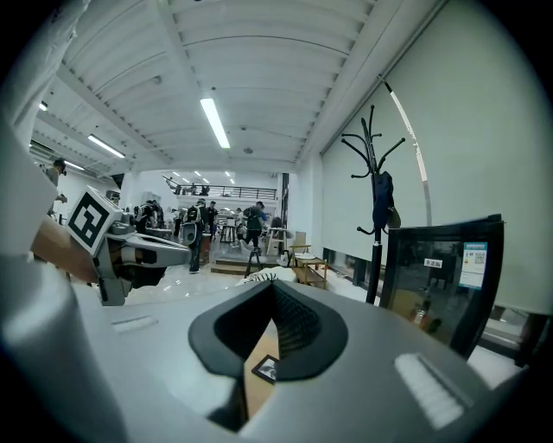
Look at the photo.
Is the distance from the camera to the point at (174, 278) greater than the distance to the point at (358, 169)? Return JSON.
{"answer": true}
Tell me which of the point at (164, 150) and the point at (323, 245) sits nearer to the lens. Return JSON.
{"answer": "point at (323, 245)"}
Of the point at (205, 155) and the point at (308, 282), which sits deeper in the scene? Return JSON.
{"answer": "point at (205, 155)"}
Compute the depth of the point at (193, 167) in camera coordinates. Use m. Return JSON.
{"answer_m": 3.39}
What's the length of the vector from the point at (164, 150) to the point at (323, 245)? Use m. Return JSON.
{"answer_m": 4.49}
